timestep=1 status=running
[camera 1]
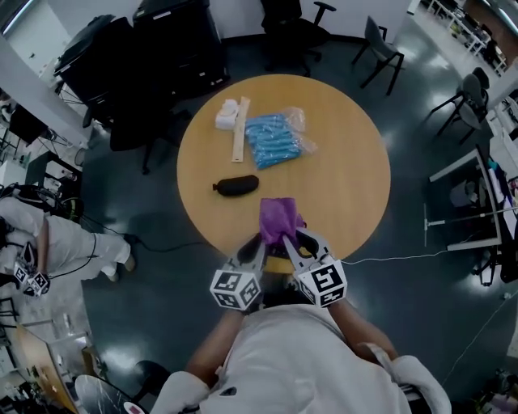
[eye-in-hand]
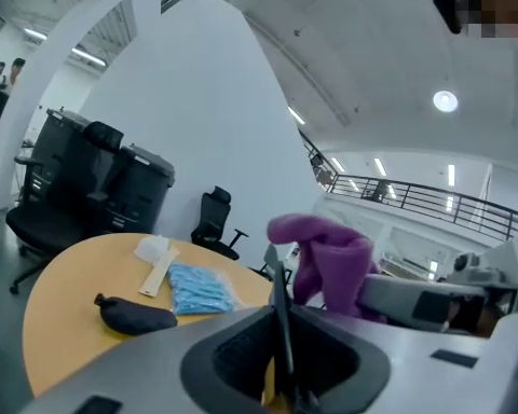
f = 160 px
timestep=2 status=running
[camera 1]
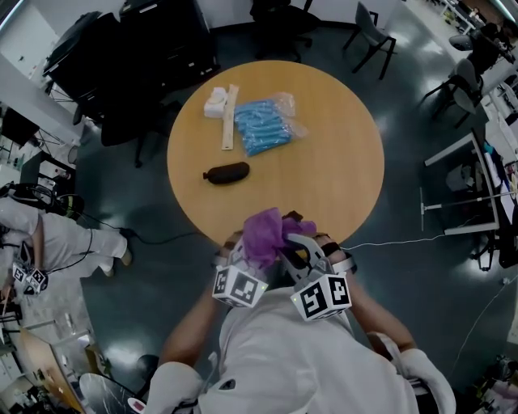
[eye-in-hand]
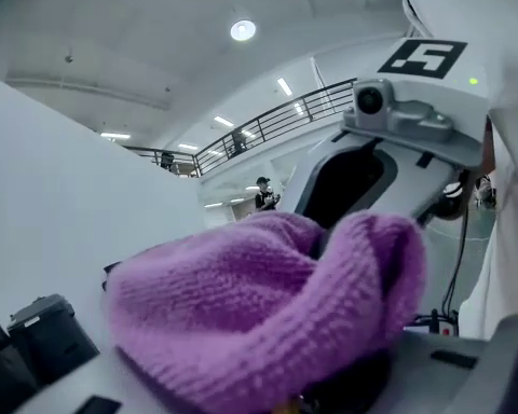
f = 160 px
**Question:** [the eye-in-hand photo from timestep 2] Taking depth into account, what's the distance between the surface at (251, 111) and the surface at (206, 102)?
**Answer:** Around 214 centimeters.

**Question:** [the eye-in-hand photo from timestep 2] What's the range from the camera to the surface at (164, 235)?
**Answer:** Around 227 centimeters.

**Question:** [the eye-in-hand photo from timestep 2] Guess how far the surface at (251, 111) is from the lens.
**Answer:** Around 648 centimeters.

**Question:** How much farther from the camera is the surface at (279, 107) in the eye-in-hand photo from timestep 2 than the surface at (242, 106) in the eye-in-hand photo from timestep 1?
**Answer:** 189 centimeters.

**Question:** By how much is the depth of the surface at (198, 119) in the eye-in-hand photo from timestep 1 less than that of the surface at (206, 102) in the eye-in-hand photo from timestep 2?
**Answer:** 303 centimeters.

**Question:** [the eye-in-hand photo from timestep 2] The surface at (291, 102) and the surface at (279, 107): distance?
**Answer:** Around 33 centimeters.

